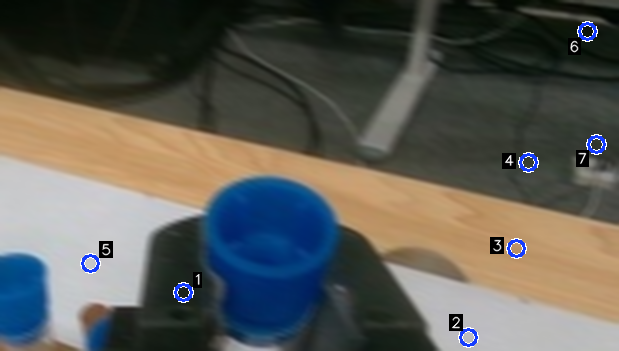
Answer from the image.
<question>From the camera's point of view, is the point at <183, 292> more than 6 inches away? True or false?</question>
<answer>False</answer>
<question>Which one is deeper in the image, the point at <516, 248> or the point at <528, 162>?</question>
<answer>The point at <528, 162> sits farther back.</answer>
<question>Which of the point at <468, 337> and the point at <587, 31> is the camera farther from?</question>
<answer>The point at <587, 31>, by depth.</answer>
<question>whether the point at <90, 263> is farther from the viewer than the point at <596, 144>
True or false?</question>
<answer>False</answer>
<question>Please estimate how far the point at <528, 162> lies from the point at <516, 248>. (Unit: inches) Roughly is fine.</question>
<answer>About 47 inches, straight-line.</answer>
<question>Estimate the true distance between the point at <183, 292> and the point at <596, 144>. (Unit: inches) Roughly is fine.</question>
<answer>Roughly 64 inches.</answer>
